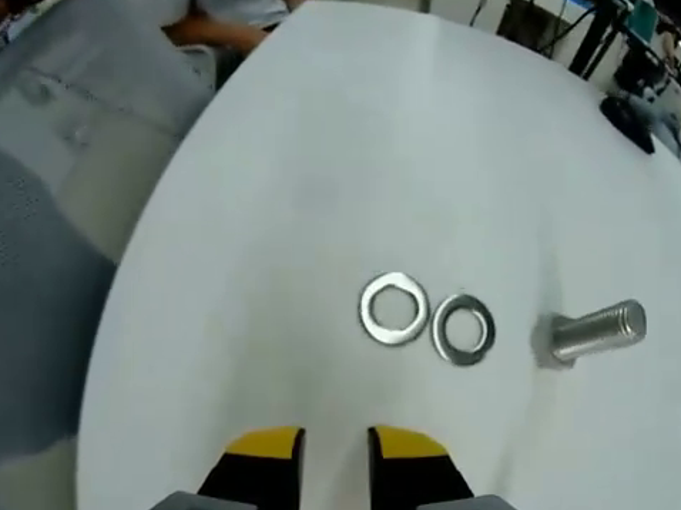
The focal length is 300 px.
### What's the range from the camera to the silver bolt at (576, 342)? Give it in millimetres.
105 mm.

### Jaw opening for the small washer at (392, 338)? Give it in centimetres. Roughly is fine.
3 cm.

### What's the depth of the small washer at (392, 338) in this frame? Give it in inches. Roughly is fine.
5 in.

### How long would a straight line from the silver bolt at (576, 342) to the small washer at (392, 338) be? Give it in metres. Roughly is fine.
0.09 m.

